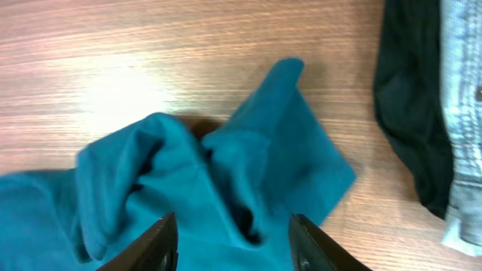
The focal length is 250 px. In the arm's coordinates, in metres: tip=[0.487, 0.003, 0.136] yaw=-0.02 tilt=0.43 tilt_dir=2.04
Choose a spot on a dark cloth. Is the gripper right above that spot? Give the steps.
Dark cloth: pixel (407, 77)
Spot straight below the gripper: (268, 166)
Offset right in the image ≈ 0.103 m
Offset up in the image ≈ 0.073 m
Image right, in the arm's axes = (cos(yaw), sin(yaw)) = (cos(-0.02), sin(-0.02)) = (1.000, -0.020)
Image up, in the arm's axes = (-sin(yaw), cos(yaw)) = (0.020, 1.000)
Move = offset right × image right + offset up × image up = 0.103 × (1.000, -0.020) + 0.073 × (0.020, 1.000) = (0.104, 0.071) m
New position = tip + move = (0.487, 0.003) + (0.104, 0.071) = (0.591, 0.074) m
Length of the move = √(0.104² + 0.071²) = 0.126 m
Lined up (within 0.02 m)? 0.126 ≥ 0.02, so no
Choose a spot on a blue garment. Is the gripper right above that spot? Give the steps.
Blue garment: pixel (119, 184)
Spot straight below the gripper: (268, 166)
Offset right in the image ≈ -0.138 m
Offset up in the image ≈ -0.019 m
Image right, in the arm's axes = (cos(yaw), sin(yaw)) = (cos(-0.02), sin(-0.02)) = (1.000, -0.020)
Image up, in the arm's axes = (-sin(yaw), cos(yaw)) = (0.020, 1.000)
Move = offset right × image right + offset up × image up = -0.138 × (1.000, -0.020) + (-0.019) × (0.020, 1.000) = (-0.138, -0.016) m
New position = tip + move = (0.487, 0.003) + (-0.138, -0.016) = (0.349, -0.013) m
Length of the move = √((-0.138)² + (-0.016)²) = 0.139 m
Lined up (within 0.02 m)? 0.139 ≥ 0.02, so no
